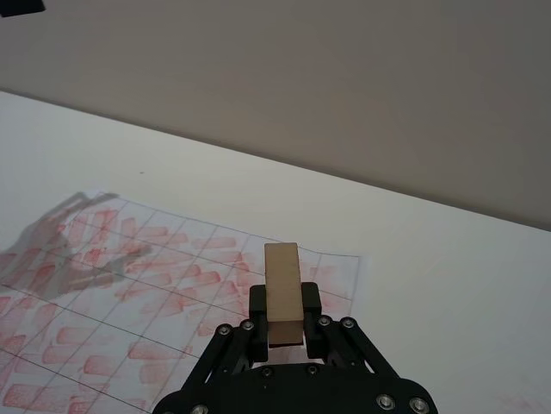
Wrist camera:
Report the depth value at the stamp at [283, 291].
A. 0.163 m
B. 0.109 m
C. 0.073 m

A

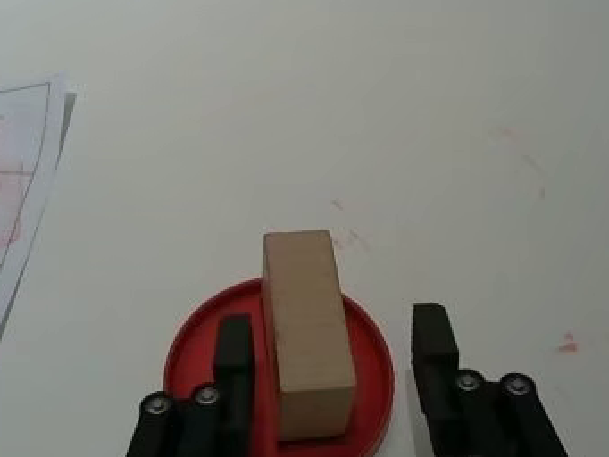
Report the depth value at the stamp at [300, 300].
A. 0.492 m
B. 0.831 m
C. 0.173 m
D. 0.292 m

C

